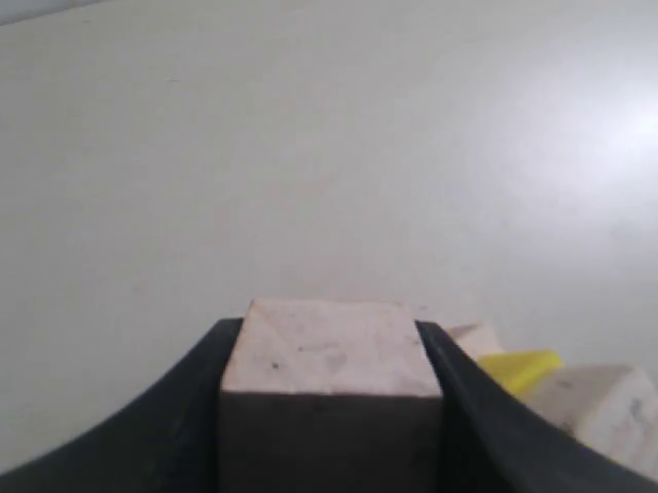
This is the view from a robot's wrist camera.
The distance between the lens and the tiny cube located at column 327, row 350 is 10 cm.
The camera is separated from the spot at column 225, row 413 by 9 cm.
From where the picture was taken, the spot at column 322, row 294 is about 38 cm away.
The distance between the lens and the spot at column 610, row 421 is 21 cm.
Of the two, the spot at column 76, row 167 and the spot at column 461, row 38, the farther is the spot at column 461, row 38.
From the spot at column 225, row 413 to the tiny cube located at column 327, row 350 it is 2 cm.
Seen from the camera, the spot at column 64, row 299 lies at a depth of 32 cm.
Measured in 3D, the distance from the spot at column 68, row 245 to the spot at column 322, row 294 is 18 cm.
